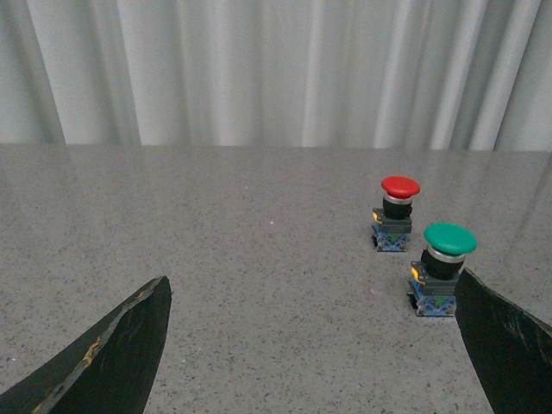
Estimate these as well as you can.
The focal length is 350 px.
Operator: Give the depth of the surface at (356, 164) relative to the camera. Measure in centimetres. No need to be exact.
Robot: The depth is 61 centimetres.
Operator: Give the depth of the surface at (78, 201) relative to the camera. Measure in centimetres. No need to be exact.
Robot: The depth is 47 centimetres.
Operator: Give the depth of the surface at (182, 88) relative to the camera. Measure in centimetres. No need to be exact.
Robot: The depth is 65 centimetres.
